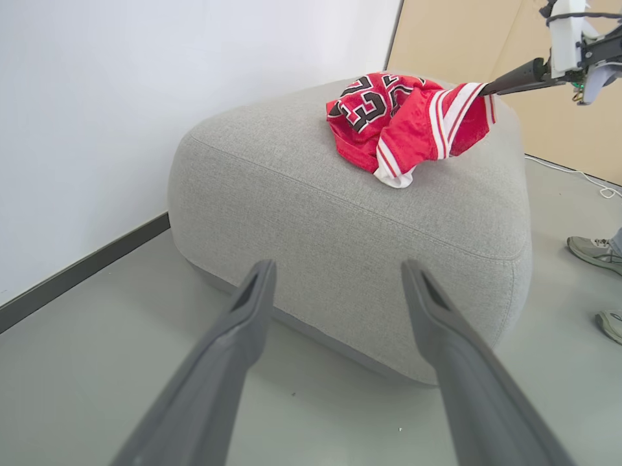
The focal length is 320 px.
Operator: Figure out whether the surface at [597, 124] or the grey seat located at [351, 227] is nearer the camera. Format: JSON
Robot: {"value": "grey seat located at [351, 227]"}
Operator: Need to know how much deeper the surface at [288, 19] is than the surface at [433, 220]. (Unit: inches) Roughly is fine. Format: JSON
Robot: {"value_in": 20}
Operator: depth from camera for the surface at [41, 256]
(Unit: inches) Roughly is fine. Format: JSON
Robot: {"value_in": 23}
Operator: Please report the distance between the lens and the surface at [466, 63]. (Unit: inches) Roughly is fine. Format: JSON
Robot: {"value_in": 57}
Operator: Identify whichever of the surface at [304, 380] and the surface at [357, 119] lies farther from the camera. Format: JSON
Robot: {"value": "surface at [304, 380]"}
